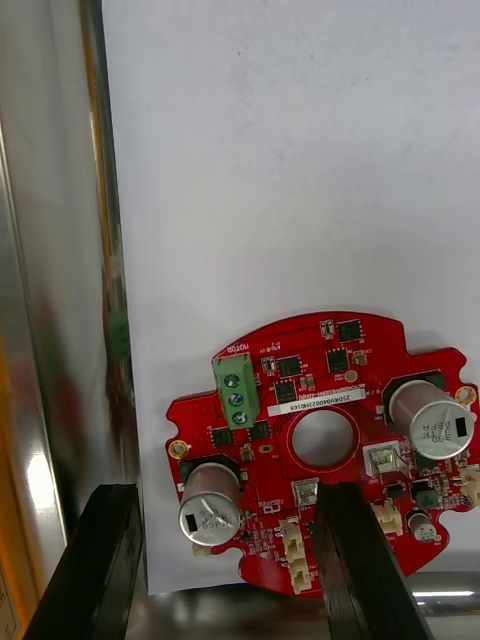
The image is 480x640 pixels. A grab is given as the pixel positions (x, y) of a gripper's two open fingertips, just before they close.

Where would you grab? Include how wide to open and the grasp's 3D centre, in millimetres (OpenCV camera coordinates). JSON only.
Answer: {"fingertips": [[146, 484], [277, 501]], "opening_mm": 38, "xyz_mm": [-5, 52, 112]}

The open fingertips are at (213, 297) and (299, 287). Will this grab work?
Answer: No

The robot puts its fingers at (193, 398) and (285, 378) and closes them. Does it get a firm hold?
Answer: Yes

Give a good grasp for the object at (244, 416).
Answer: [[182, 400], [296, 377]]

